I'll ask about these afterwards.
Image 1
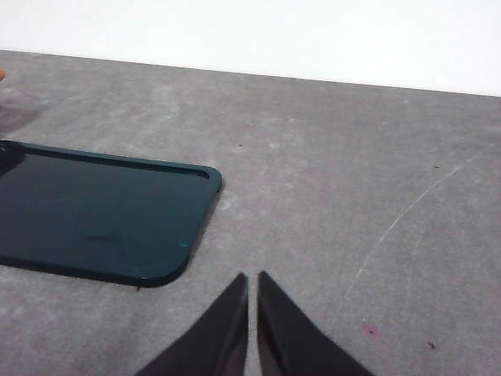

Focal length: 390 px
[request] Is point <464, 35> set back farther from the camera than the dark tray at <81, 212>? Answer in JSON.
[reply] {"estimate": true}
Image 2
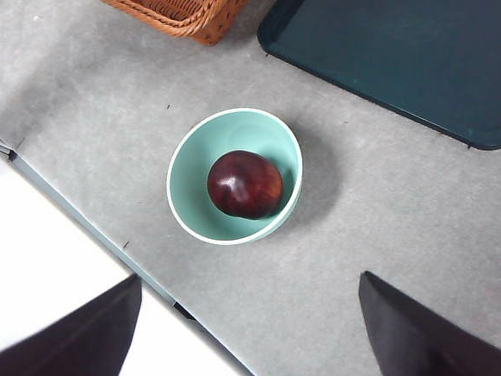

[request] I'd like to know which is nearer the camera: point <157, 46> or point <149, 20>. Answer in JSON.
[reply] {"estimate": "point <149, 20>"}
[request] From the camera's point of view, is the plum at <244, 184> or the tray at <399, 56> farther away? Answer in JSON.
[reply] {"estimate": "tray"}
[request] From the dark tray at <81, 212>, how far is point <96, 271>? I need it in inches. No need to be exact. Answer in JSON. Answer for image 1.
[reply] {"estimate_in": 3}
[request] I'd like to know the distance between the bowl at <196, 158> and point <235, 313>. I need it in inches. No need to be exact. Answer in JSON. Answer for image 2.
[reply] {"estimate_in": 6}
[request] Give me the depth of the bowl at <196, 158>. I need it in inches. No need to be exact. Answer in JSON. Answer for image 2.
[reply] {"estimate_in": 14}
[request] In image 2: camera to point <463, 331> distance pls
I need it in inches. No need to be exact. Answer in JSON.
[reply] {"estimate_in": 3}
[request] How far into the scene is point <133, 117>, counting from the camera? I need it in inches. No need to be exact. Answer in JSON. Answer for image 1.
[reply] {"estimate_in": 20}
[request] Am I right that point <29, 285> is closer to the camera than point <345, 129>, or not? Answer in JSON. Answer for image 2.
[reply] {"estimate": false}
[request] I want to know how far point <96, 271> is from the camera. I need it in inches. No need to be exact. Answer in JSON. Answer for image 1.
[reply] {"estimate_in": 11}
